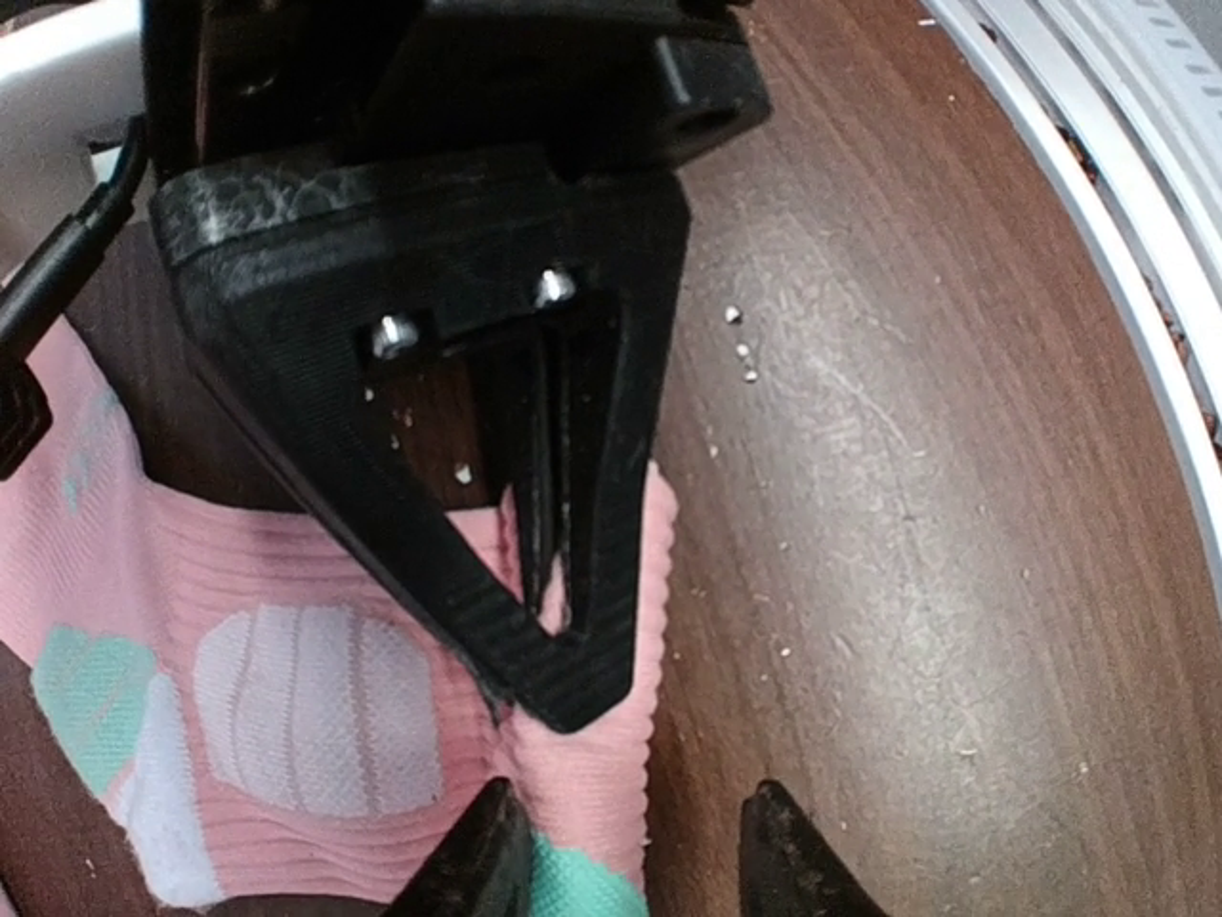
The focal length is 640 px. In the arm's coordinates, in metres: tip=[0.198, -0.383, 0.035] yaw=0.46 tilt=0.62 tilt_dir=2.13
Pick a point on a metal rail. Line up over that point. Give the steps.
Metal rail: pixel (1127, 172)
Spot straight below the gripper: (637, 798)
Gap right in the picture ≈ 0.144 m
Gap up in the picture ≈ 0.149 m
Picture right, in the arm's axes = (cos(yaw), sin(yaw)) = (cos(0.46), sin(0.46)) = (0.896, 0.444)
Picture up, in the arm's axes = (-sin(yaw), cos(yaw)) = (-0.444, 0.896)
Move = gap right × picture right + gap up × picture up = 0.144 × (0.896, 0.444) + 0.149 × (-0.444, 0.896) = (0.063, 0.197) m
Target = tip + move = (0.198, -0.383) + (0.063, 0.197) = (0.261, -0.186) m
Distance to move = √(0.063² + 0.197²) = 0.207 m
Lined up before moving (within 0.02 m)? 0.207 ≥ 0.02, so no
